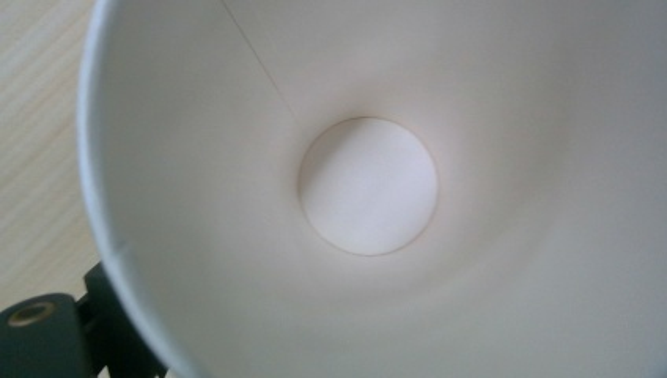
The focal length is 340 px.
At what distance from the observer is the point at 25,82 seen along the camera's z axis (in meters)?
0.162

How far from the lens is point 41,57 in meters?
0.163

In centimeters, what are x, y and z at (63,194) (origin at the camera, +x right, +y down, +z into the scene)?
(-12.4, 0.2, 15.6)

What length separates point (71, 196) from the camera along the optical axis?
155 mm

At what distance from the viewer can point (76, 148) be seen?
15.8 centimetres

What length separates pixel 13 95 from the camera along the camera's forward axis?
161 millimetres

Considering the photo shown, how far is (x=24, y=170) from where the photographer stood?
0.157 meters

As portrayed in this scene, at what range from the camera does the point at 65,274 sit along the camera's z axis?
0.498ft

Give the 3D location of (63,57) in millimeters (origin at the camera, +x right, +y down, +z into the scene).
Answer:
(-130, -63, 163)

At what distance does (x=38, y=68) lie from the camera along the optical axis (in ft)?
0.533

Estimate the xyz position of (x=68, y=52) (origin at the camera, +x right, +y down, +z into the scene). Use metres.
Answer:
(-0.128, -0.066, 0.163)

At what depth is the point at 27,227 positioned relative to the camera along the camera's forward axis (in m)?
0.155
